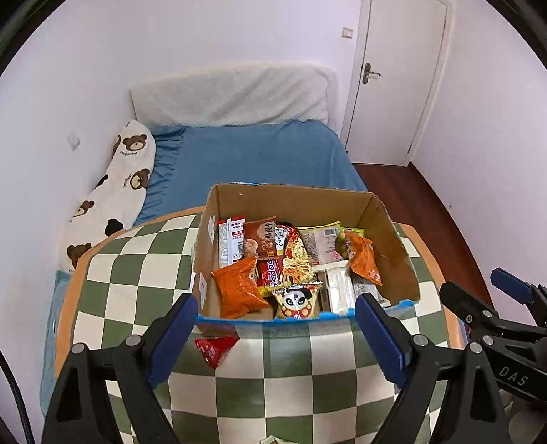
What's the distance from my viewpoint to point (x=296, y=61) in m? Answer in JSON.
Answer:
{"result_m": 1.230}
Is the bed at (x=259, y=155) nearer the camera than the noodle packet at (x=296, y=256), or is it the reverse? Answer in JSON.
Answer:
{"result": "noodle packet"}
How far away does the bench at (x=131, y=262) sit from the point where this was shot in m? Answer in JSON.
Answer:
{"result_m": 0.366}
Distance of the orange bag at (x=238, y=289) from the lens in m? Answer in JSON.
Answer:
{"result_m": 0.311}
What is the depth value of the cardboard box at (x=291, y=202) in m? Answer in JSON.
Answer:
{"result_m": 0.424}
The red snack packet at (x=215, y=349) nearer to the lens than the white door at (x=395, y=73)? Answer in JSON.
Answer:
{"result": true}
